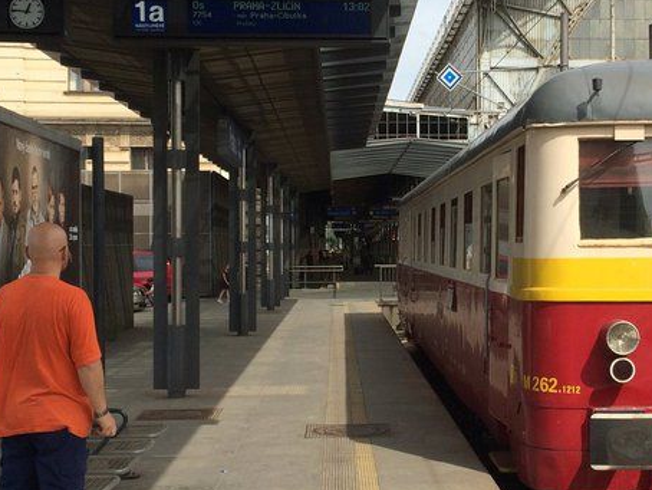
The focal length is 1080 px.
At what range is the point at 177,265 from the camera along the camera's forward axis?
11.9 m

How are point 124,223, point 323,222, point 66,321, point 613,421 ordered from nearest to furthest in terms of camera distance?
1. point 66,321
2. point 613,421
3. point 124,223
4. point 323,222

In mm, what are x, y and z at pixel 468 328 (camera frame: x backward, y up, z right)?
(-8746, -678, 1161)

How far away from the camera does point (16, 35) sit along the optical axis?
9.90m

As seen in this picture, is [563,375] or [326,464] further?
[326,464]

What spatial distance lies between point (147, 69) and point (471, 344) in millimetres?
7563

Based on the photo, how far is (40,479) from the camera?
15.8 feet

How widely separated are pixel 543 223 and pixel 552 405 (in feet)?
3.40

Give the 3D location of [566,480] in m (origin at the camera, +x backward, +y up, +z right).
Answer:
(-5.93, -1.31, 1.33)

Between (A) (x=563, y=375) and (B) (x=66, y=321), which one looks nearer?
(B) (x=66, y=321)

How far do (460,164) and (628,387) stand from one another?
364 cm

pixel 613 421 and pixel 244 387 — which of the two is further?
pixel 244 387

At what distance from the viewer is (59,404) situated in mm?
4791

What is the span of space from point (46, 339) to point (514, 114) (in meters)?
3.33

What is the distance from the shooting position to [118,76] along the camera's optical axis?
15.7 metres

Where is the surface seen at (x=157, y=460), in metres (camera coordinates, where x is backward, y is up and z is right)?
(-8.29, -1.60, -1.24)

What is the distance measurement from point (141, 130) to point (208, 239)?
4.32 m

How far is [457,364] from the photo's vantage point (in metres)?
9.64

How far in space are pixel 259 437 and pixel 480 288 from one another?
238 centimetres

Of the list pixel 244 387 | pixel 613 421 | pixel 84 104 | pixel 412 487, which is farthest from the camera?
pixel 84 104

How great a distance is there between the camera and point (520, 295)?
20.7 ft

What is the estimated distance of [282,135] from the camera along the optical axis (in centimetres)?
2260

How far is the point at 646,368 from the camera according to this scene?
19.2 ft
